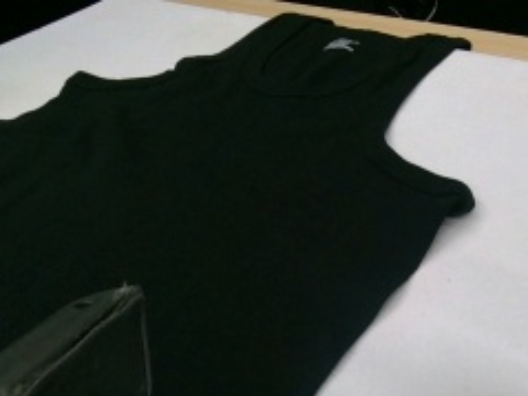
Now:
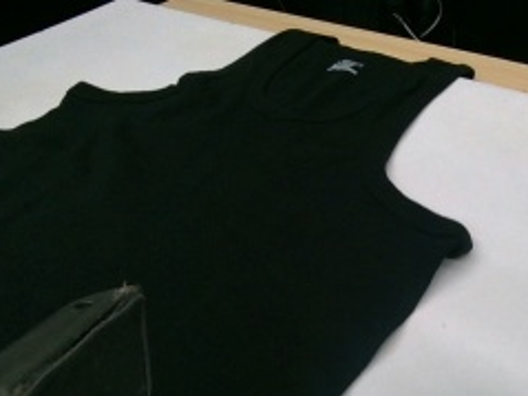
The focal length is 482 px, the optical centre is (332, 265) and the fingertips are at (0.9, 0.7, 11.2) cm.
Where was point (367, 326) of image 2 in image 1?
[371, 284]
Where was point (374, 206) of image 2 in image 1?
[374, 171]
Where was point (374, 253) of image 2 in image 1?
[375, 215]
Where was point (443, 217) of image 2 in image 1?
[444, 178]
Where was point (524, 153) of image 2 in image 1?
[524, 115]
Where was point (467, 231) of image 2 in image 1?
[469, 189]
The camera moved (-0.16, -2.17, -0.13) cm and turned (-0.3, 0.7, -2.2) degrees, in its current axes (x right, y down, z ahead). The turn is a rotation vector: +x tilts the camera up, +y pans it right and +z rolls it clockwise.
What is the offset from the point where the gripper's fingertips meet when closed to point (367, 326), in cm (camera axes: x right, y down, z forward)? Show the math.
Same point in image 1: (371, 284)
Lens distortion: small
Without the rotation = (371, 284) rotated by (0.3, -0.7, 2.2) degrees = (364, 283)
Shift in y = 283 − 326 = -43 px
Pixels from centre = 283 − 265 = 18 px
Depth = (focal length × move down − pixels from centre × move ahead) ÷ shift = (482 × (-2.17) − 18 × (-0.13)) ÷ (-43) = (-1045.94 − (-2.34)) ÷ (-43) = -1043.6 ÷ (-43) = 24.3 cm
Right of the camera = (x − centre x) × depth ÷ focal length = (367 − 332) × 24.3 ÷ 482 = 1.8 cm
Down from the camera = (y − centre y) × depth ÷ focal length = (326 − 265) × 24.3 ÷ 482 = 3.1 cm
Offset = (right, down, depth) − fingertips = (1.8, 3.1, 24.3) − (0.9, 0.7, 11.2) = (0.9, 2.4, 13.1) cm
Would the fingertips close on that exact spot? no
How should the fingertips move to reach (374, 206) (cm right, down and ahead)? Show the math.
Same point in image 1: (374, 171)
Lens distortion: small
Without the rotation = (374, 171) rotated by (0.3, -0.7, 2.2) degrees = (372, 170)
Shift in y = 170 − 206 = -36 px
Pixels from centre = 170 − 265 = -95 px
Depth = (focal length × move down − pixels from centre × move ahead) ÷ shift = (482 × (-2.17) − (-95) × (-0.13)) ÷ (-36) = (-1045.94 − 12.35) ÷ (-36) = -1058.29 ÷ (-36) = 29.4 cm
Right of the camera = (x − centre x) × depth ÷ focal length = (374 − 332) × 29.4 ÷ 482 = 2.6 cm
Down from the camera = (y − centre y) × depth ÷ focal length = (206 − 265) × 29.4 ÷ 482 = -3.6 cm
Offset = (right, down, depth) − fingertips = (2.6, -3.6, 29.4) − (0.9, 0.7, 11.2) = (1.7, -4.3, 18.2) cm
Would the fingertips close on that exact spot? no
